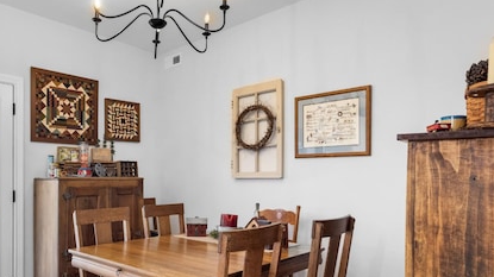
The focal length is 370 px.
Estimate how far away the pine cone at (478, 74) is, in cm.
107.6
